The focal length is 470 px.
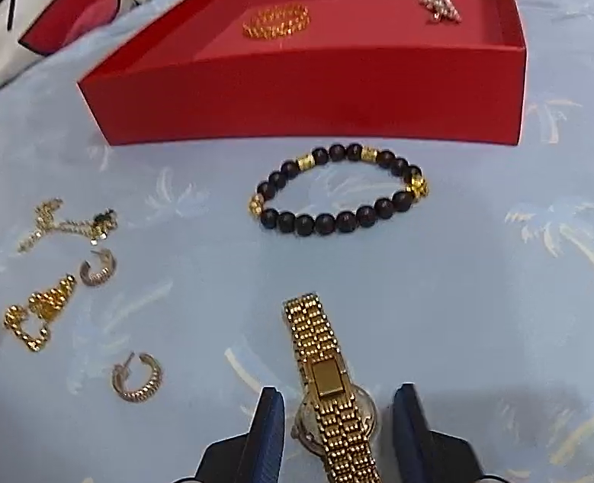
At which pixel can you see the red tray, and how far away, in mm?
[303,98], 220 mm

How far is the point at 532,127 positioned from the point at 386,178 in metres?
0.09

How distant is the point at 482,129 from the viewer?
0.20 meters

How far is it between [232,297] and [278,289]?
0.056ft

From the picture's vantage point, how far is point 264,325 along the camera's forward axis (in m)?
0.16

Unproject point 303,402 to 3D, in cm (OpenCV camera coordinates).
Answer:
(0.1, 4.7, 13.3)

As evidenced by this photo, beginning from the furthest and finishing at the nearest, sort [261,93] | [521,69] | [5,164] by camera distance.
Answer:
[5,164]
[261,93]
[521,69]

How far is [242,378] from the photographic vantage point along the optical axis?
14.5cm

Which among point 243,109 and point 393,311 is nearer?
point 393,311

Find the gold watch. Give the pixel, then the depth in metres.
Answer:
(338, 422), 0.121 metres

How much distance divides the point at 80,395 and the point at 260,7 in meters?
0.39

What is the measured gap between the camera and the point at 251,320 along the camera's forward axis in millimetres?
161

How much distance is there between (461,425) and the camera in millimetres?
118

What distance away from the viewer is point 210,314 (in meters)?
0.17

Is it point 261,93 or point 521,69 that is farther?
point 261,93

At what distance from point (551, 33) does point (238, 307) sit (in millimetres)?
293

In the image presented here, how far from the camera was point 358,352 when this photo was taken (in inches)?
5.63

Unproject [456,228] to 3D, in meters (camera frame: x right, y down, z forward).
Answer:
(0.060, -0.006, 0.172)

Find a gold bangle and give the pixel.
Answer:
(277, 20)

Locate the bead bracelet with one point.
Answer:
[341, 193]

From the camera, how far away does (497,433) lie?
0.11 metres
